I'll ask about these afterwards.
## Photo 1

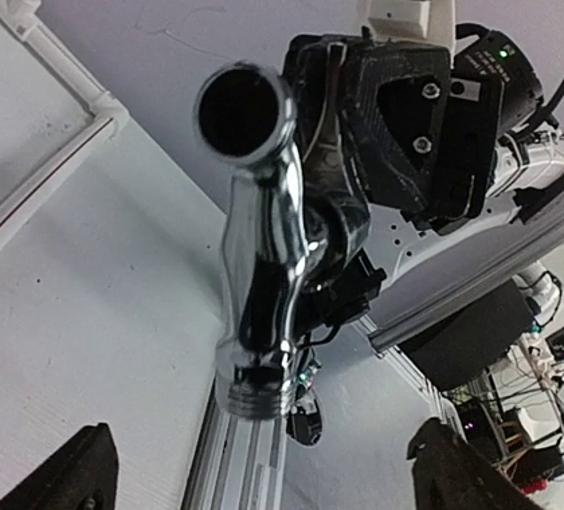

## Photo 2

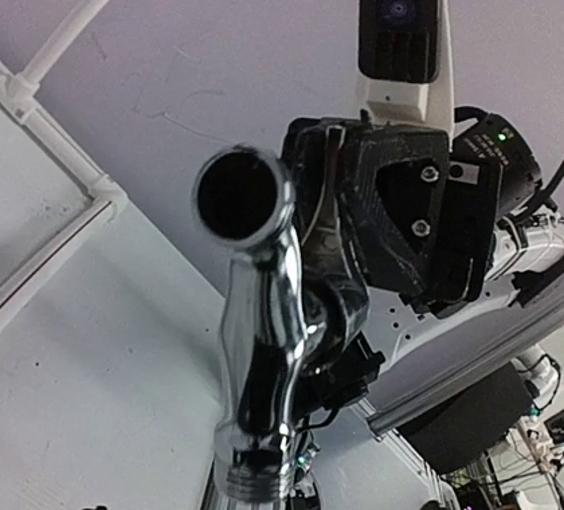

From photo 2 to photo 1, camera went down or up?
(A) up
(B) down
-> B
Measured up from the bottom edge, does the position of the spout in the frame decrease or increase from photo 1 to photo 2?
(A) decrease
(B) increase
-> A
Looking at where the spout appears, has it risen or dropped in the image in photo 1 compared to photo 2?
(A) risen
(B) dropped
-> A
